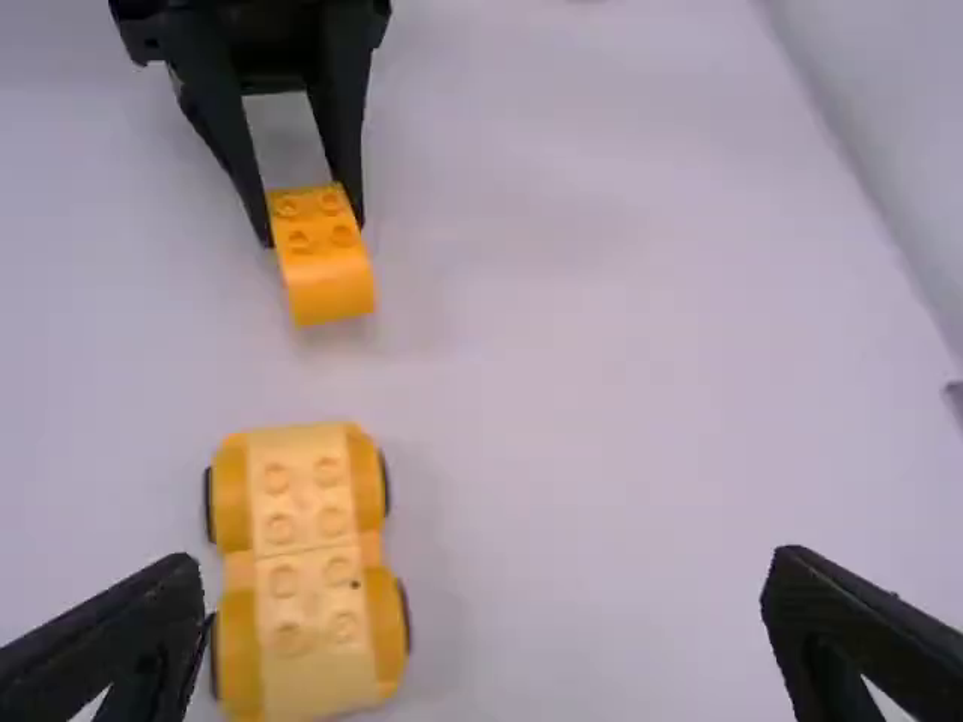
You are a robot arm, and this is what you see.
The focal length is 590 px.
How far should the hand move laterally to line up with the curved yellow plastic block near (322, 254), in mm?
Should be 60 mm left.

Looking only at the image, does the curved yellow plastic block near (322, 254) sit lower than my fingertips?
No.

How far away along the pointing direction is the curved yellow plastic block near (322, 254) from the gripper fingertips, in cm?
Close to 14 cm.

